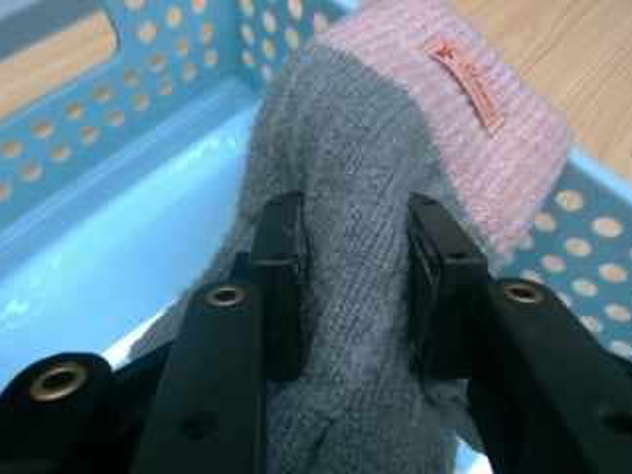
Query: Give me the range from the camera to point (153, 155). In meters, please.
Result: 0.221 meters.
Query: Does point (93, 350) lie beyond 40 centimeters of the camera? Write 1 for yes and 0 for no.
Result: 0
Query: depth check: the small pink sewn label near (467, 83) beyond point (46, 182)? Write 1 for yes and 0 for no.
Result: 0
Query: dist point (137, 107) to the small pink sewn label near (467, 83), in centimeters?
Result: 16.0 centimeters.
